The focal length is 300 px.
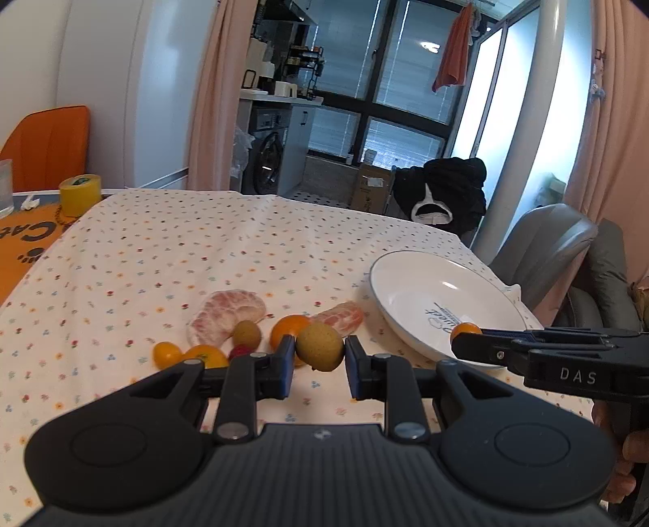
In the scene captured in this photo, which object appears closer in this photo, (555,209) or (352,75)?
(555,209)

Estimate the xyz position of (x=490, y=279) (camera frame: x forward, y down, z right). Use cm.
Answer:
(47.2, 1.5, 29.6)

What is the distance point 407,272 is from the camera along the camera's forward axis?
0.378m

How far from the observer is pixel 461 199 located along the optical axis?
1.154 metres

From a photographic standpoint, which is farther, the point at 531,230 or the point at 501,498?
the point at 531,230

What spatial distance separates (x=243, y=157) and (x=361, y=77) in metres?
1.691

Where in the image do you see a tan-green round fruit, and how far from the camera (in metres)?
[319, 346], 0.141 metres

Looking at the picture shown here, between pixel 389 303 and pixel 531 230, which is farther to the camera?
pixel 531 230

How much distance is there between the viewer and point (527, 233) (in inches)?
42.25

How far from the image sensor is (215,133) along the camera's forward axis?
43.40 inches

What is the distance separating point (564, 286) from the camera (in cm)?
100.4

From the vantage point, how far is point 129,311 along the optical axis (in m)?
0.244

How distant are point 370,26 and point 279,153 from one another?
163.1cm

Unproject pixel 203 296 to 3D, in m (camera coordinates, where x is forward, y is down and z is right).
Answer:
(0.286, 0.025, -0.118)

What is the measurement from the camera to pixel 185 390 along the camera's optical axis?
0.074m

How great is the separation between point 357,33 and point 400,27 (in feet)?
1.355

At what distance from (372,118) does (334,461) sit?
2.913 metres

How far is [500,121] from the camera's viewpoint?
4.459 ft
